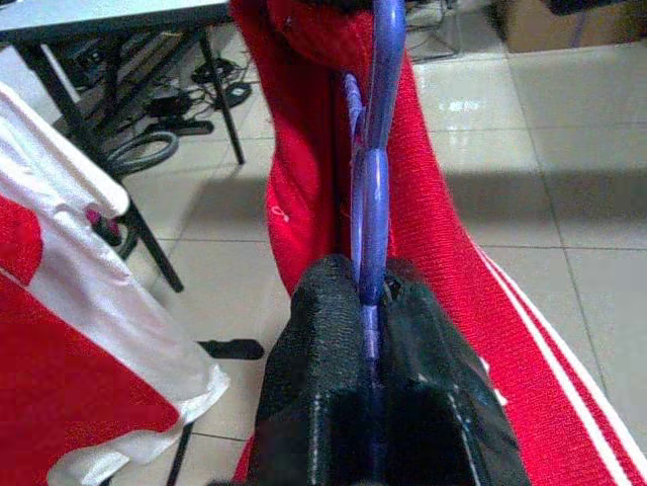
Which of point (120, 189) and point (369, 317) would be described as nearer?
point (369, 317)

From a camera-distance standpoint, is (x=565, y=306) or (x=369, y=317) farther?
(x=565, y=306)

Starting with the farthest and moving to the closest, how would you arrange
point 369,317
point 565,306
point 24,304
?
point 565,306 > point 24,304 > point 369,317

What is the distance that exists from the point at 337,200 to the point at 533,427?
9.3 centimetres

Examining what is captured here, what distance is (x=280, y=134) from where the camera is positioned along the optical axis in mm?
148

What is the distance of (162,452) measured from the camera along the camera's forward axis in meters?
0.824

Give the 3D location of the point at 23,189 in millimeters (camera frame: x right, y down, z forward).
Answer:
(-345, -65, 459)

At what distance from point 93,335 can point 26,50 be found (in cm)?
45.6

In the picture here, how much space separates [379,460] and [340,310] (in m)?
0.024

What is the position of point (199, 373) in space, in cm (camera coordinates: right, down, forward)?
(-26.2, 25.8, 83.4)

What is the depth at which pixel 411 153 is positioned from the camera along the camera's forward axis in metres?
0.096

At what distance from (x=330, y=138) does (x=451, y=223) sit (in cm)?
6.3

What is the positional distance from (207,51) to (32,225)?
0.952 meters

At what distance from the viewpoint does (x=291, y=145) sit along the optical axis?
0.487 feet

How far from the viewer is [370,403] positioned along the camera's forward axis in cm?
6.4

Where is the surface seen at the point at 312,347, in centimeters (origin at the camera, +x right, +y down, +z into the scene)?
(-0.2, 1.5, 6.2)

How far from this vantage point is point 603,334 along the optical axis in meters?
0.900

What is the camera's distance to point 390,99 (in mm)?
69

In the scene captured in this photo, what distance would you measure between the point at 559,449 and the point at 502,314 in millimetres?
34

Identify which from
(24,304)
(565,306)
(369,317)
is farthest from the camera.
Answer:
(565,306)

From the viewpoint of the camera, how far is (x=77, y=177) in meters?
0.491

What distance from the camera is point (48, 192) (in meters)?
0.476
